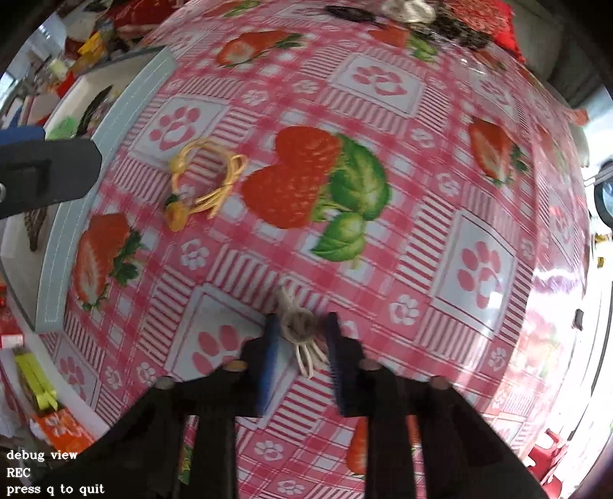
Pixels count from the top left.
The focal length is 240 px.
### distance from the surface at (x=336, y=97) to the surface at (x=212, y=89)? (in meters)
approx. 0.104 m

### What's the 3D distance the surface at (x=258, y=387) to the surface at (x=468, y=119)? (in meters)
approx. 0.255 m

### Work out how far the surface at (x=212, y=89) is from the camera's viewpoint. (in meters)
approx. 0.151 m

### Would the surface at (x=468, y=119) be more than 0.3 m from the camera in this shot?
no

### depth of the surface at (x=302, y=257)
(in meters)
approx. 0.133 m

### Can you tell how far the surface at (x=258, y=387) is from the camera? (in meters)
approx. 0.071 m

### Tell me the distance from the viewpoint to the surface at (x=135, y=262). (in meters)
approx. 0.135 m

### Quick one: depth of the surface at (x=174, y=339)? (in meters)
approx. 0.129 m

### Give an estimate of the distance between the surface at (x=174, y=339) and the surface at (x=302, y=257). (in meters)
approx. 0.097 m

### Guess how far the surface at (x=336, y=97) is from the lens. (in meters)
approx. 0.148 m

